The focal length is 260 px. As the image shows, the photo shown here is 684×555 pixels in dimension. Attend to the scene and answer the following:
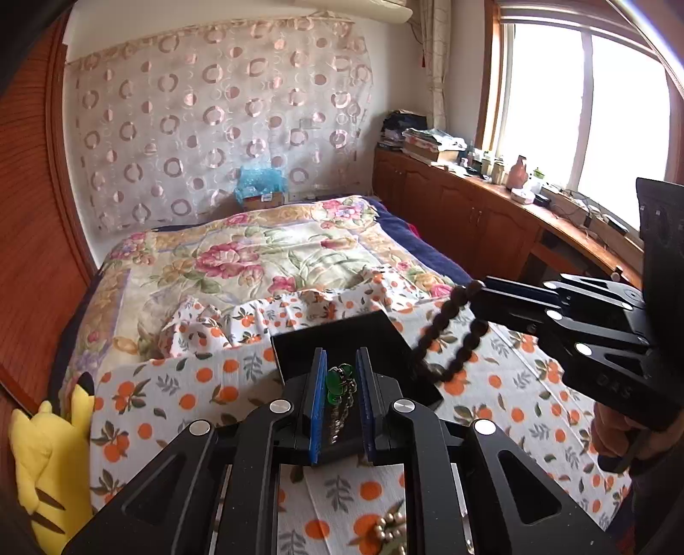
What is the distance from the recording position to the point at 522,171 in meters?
1.151

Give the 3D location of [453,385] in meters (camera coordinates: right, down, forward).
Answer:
(0.134, 0.114, 0.281)

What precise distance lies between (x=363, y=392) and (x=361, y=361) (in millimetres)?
21

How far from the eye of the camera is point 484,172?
4.806 feet

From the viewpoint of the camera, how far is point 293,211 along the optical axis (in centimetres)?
128.7

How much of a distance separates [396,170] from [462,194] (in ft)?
2.178

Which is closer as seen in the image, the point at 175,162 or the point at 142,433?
the point at 142,433

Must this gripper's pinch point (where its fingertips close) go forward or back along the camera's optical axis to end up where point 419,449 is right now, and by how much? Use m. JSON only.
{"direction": "back", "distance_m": 0.071}

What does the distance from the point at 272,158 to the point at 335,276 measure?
4.491ft

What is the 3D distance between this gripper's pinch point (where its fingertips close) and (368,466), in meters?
0.155

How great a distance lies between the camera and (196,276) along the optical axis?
2.848 ft

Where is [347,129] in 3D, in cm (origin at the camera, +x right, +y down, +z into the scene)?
(4.8, -126.3, 179.2)

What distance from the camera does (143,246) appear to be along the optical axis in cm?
95.2

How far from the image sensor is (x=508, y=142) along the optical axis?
4.575ft

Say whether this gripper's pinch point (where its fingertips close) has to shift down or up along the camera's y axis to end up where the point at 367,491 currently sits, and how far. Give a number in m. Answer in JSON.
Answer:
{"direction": "down", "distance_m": 0.149}

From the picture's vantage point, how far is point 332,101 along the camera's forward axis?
1.602 meters

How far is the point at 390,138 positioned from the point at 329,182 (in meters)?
0.636

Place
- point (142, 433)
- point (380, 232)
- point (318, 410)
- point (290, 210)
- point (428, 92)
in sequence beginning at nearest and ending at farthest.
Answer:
point (318, 410), point (142, 433), point (380, 232), point (290, 210), point (428, 92)

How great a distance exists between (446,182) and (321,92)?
3.691ft

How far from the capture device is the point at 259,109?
4.836 ft

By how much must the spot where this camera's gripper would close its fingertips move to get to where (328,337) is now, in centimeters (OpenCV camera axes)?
(-1.4, 1.5, 14.9)

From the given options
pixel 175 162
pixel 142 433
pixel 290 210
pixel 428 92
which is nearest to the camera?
pixel 142 433

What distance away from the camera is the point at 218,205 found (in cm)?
175.8

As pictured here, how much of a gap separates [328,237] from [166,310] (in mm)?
721

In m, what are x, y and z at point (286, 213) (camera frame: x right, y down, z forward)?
(-0.276, -0.386, 1.263)

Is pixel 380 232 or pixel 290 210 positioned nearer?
pixel 380 232

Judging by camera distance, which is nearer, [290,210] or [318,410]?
[318,410]
